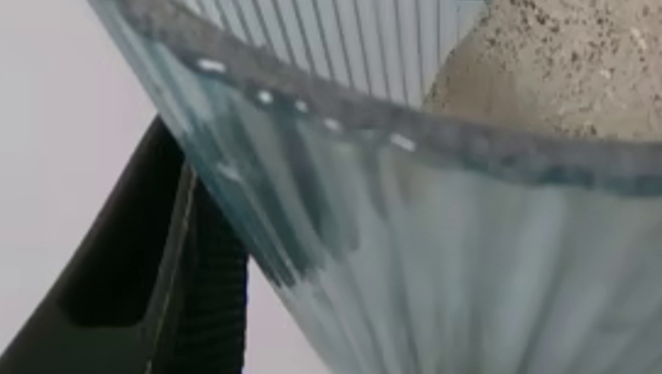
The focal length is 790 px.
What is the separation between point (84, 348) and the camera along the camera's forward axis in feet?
0.262

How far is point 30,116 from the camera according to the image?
0.467 meters

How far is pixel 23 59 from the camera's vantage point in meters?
0.443

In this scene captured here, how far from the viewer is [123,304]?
0.290ft

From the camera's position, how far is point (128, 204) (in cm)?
9.3

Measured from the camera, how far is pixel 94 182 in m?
0.506

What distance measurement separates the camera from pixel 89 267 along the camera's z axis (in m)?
0.088

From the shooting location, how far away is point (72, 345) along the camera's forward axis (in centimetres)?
8.0

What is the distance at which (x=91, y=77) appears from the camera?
456mm
